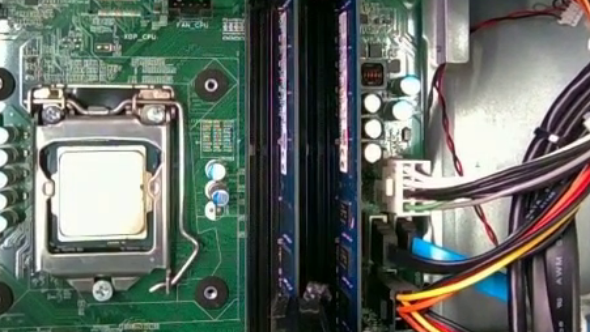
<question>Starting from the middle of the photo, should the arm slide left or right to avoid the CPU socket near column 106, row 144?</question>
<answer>right</answer>
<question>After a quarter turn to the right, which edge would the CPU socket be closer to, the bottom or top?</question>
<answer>top</answer>
